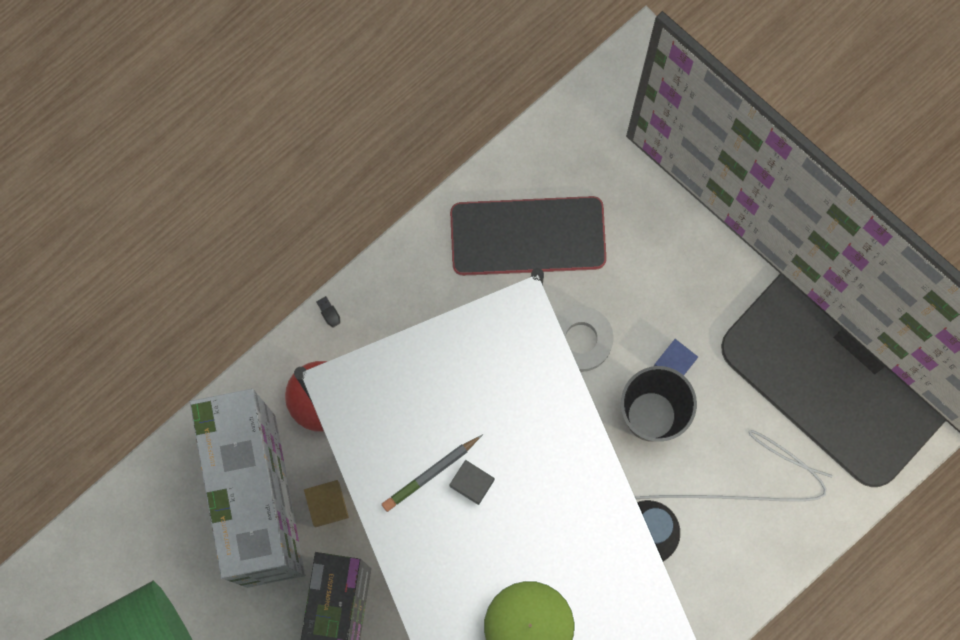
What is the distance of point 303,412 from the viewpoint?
6.780ft

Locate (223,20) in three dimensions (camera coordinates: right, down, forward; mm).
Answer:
(-365, -426, 3022)

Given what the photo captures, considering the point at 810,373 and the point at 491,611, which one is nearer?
the point at 491,611

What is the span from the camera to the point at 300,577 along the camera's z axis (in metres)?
2.096

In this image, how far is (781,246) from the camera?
1.952m

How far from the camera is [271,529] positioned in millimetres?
1897

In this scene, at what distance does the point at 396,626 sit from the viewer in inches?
82.20

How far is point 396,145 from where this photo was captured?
117.71 inches

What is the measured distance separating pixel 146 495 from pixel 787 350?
655 mm

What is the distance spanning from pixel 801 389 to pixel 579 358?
0.733 feet

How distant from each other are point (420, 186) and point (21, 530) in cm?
72.6

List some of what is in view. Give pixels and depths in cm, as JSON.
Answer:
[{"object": "block", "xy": [472, 482], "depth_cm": 155.0}]

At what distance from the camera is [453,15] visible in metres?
3.021

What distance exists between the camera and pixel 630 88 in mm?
2177

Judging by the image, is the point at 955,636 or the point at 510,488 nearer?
the point at 510,488

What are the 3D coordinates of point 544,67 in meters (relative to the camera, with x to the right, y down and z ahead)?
(0.091, -0.358, 3.007)

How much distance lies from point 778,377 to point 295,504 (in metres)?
0.497

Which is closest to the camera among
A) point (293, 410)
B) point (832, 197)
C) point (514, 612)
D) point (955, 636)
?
point (514, 612)
